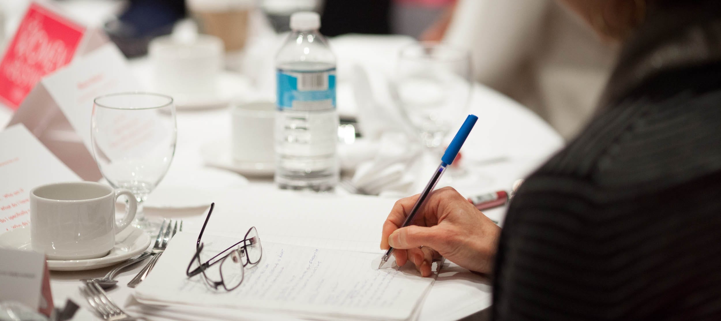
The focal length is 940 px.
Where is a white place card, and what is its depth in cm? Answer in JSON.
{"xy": [74, 105], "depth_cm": 98.9}
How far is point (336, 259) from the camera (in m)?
0.810
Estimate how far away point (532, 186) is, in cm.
65.1
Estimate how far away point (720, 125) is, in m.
0.640
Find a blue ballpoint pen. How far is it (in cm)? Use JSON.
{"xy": [438, 174], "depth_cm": 81.8}
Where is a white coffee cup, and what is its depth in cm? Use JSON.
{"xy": [76, 219], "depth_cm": 76.8}
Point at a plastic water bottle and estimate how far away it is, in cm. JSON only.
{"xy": [306, 110], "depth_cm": 98.1}
